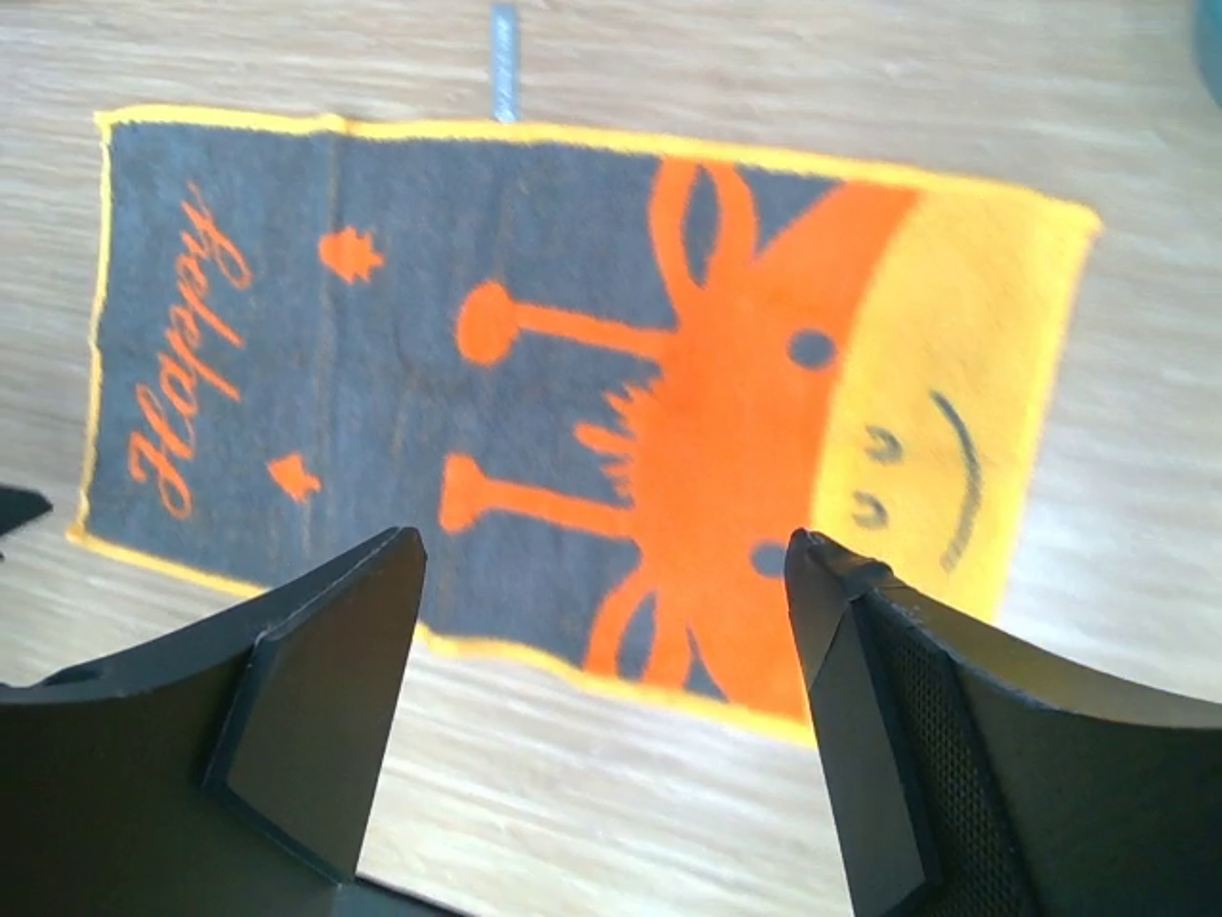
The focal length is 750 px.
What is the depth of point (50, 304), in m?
0.427
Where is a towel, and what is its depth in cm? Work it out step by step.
Location: (604, 358)
Edge pixels: (512, 658), (606, 130)
Apparent span = √((606 - 512)² + (658 - 130)²) = 536 px
Physical span ≈ 25.6 cm
Depth = focal length × physical span / apparent span = 750 × 25.6 / 536 = 35.8 cm
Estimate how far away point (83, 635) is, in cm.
43.8
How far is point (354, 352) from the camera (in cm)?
38.1
